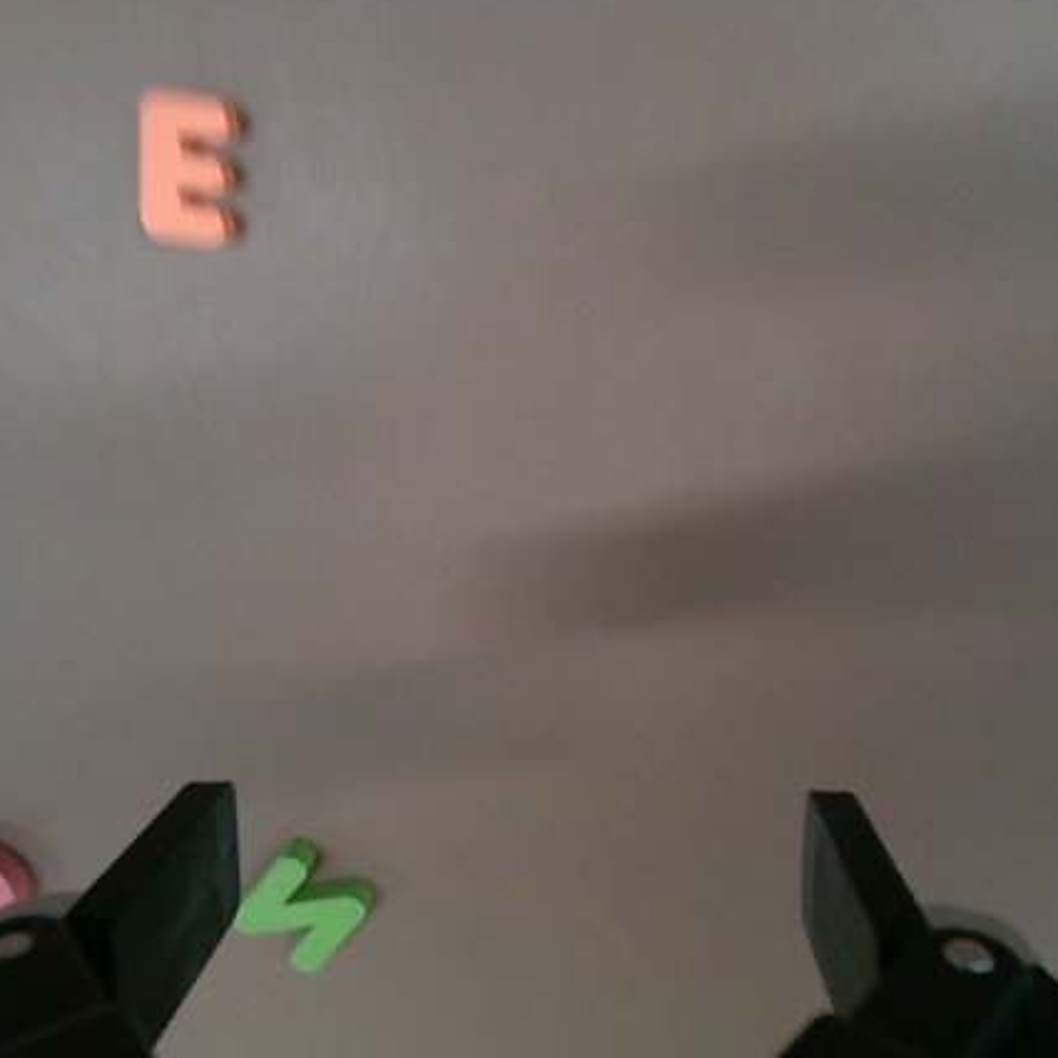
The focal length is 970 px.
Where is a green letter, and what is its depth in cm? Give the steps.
Position in the image: (307, 907)
Endpoints: (260, 876), (348, 937)
Size in the image = sqrt((348 - 260)**2 + (937 - 876)**2) = 107 px
Real size ~ 3.1 cm
Distance = focal length * real size / size in the image = 970 * 3.1 / 107 = 28.1 cm
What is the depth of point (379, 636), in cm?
25.8
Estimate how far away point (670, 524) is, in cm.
24.6
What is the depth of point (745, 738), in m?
0.262
